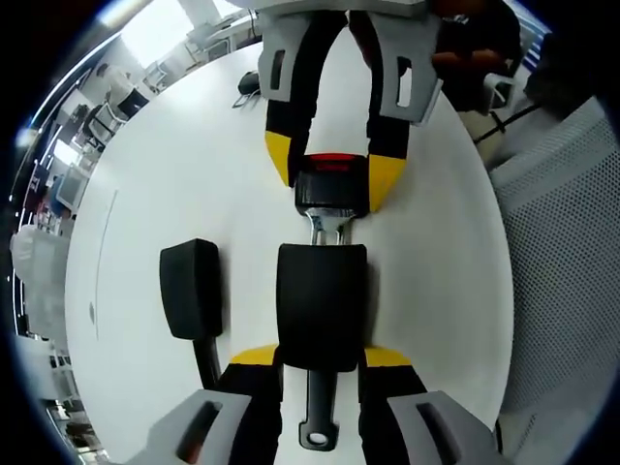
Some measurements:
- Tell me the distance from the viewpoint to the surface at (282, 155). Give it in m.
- 0.129 m
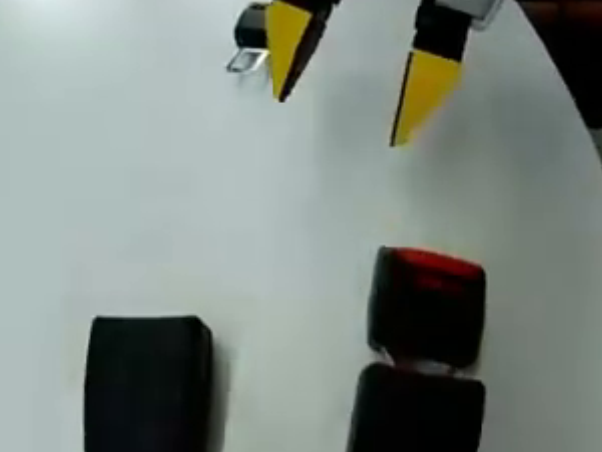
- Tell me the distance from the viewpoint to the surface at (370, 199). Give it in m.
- 0.224 m
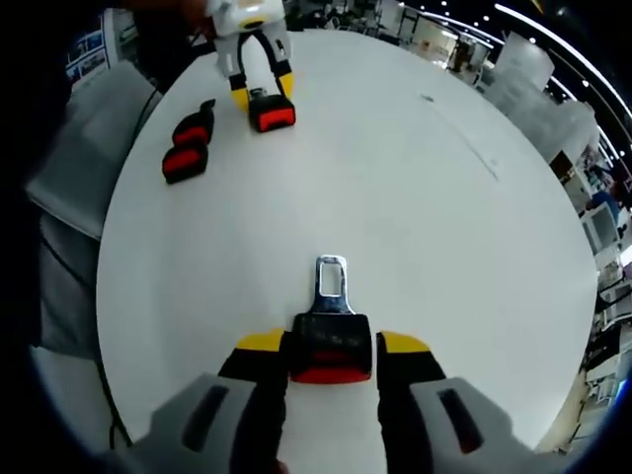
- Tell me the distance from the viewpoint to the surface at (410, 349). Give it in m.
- 0.082 m
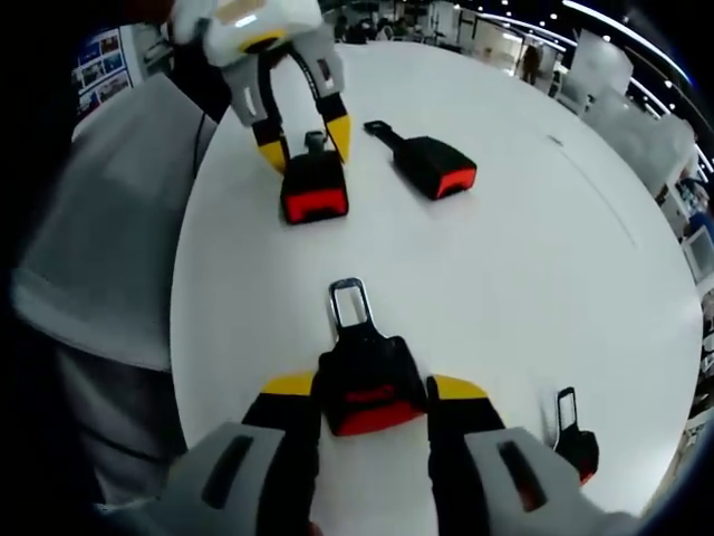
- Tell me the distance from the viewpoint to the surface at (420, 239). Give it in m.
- 0.174 m
